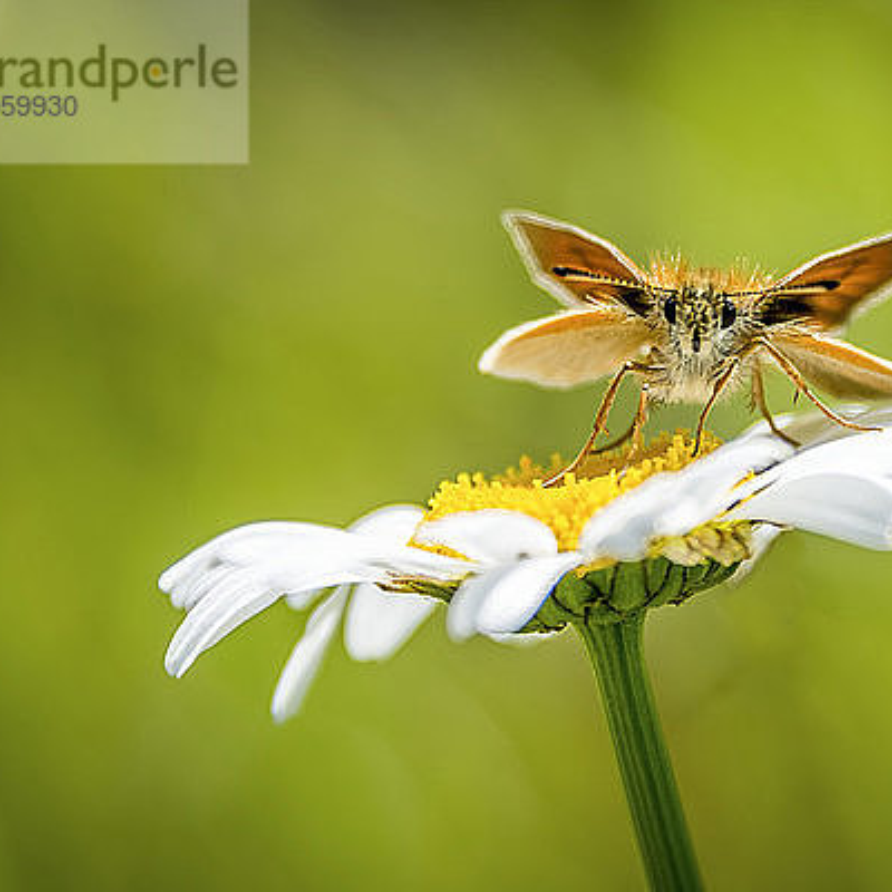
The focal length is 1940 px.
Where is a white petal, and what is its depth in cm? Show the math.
Location: (299, 560)
Opposite edges: (161, 576), (464, 563)
Size in pixels = sqrt((464 - 161)^2 + (576 - 563)^2) = 303 px
Actual size ≈ 1.5 cm
Distance from the camera = focal length * actual size / size in pixels = 1940 * 1.5 / 303 = 9.6 cm
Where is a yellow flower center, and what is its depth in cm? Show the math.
Location: (569, 489)
Opposite edges: (427, 514), (719, 444)
Size in pixels = sqrt((719 - 427)^2 + (514 - 444)^2) = 300 px
Actual size ≈ 1.5 cm
Distance from the camera = focal length * actual size / size in pixels = 1940 * 1.5 / 300 = 9.7 cm
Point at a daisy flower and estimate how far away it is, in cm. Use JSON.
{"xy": [600, 558], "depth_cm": 8.8}
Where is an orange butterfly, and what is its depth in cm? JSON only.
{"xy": [708, 322], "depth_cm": 10.1}
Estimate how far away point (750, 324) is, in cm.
10.2
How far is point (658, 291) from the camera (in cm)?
10.1
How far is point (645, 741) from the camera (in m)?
0.090
